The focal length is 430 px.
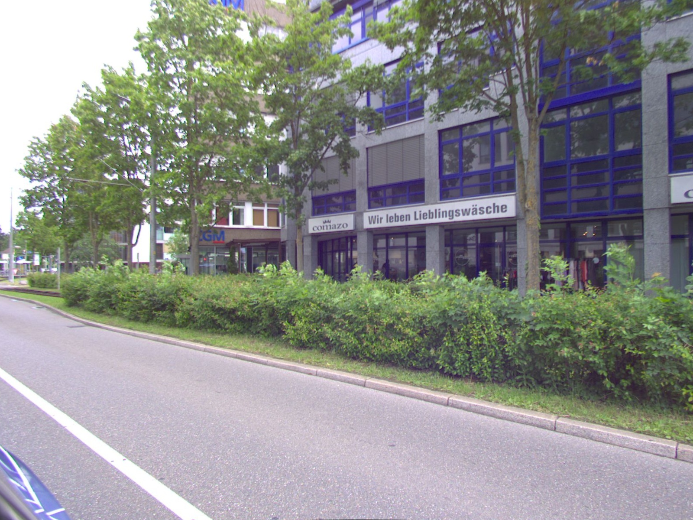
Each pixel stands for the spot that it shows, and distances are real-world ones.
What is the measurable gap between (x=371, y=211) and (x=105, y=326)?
11.1 meters

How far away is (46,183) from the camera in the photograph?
37.5 m

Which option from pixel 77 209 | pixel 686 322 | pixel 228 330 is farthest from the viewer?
pixel 77 209

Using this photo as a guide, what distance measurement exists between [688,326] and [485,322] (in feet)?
6.47

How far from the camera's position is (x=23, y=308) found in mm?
19397

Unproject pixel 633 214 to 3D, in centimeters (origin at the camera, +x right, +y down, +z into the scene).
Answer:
(985, -150, 1442)

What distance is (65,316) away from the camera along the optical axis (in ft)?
50.4

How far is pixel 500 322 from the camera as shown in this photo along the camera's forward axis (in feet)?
17.1

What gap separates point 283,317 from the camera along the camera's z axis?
793cm

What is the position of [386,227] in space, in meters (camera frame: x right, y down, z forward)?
(1.74, -1.36, 18.42)

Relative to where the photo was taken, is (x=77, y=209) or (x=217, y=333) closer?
(x=217, y=333)

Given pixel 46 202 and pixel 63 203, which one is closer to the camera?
pixel 46 202

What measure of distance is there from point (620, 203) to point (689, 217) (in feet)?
9.51

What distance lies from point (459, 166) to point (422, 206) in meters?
2.92

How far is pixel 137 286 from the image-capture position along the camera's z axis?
40.1ft

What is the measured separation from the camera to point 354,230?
19893 mm

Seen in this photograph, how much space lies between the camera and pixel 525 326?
512 centimetres

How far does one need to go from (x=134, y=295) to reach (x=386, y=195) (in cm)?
1077

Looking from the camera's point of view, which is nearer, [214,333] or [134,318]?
[214,333]

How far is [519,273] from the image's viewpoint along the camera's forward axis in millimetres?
16979

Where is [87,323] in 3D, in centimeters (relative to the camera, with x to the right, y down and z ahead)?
(-770, 184, 1320)

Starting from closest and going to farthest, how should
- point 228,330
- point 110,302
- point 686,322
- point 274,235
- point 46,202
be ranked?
point 686,322 → point 228,330 → point 110,302 → point 274,235 → point 46,202

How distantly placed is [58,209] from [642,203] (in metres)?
44.1
